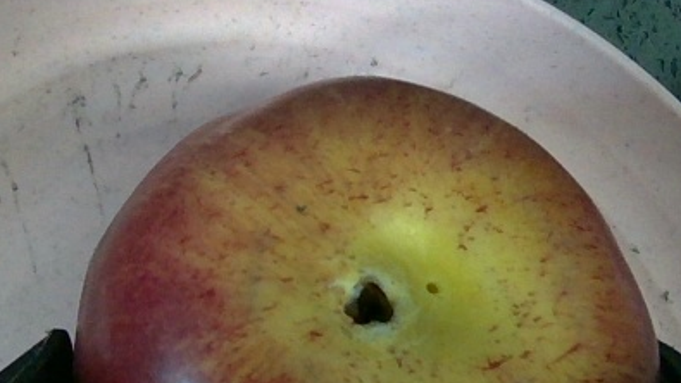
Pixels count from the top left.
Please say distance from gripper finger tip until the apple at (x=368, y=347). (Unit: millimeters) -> 29mm from the fingertips.
